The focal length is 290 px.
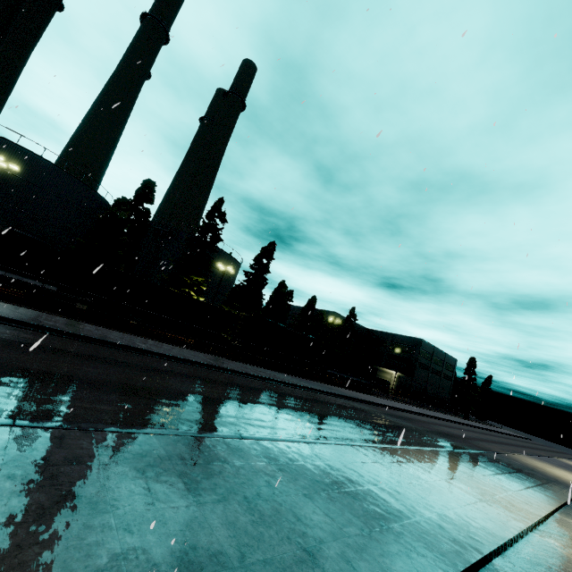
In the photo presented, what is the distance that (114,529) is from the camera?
3.59 metres

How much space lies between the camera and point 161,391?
10969 millimetres

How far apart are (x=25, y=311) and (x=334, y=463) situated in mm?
18810

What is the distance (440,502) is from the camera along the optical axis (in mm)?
8242

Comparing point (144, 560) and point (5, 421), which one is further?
point (5, 421)

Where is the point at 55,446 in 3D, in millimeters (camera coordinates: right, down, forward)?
(-3920, 2732, 4871)

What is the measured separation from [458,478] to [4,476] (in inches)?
564

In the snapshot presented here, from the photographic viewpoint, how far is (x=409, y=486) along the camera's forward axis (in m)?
8.74

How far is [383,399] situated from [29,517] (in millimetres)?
44421

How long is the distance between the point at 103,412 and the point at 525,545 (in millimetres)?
12103

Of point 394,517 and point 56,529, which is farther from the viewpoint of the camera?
point 394,517

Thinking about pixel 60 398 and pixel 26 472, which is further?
pixel 60 398

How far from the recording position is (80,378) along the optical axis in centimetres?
939

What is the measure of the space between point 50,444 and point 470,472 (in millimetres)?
16517

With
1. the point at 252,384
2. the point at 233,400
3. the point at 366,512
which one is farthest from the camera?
the point at 252,384

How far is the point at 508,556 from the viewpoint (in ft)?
23.0

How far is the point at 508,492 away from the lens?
11984mm

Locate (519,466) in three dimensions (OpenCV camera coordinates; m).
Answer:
(16.73, 12.95, 20.47)

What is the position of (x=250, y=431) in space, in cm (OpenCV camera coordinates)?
(-121, 497, 979)

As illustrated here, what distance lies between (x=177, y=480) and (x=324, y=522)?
111 inches

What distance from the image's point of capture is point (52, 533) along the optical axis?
10.7 feet

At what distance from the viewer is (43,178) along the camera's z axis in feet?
102

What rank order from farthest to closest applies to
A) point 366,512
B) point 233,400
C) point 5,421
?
point 233,400 → point 366,512 → point 5,421
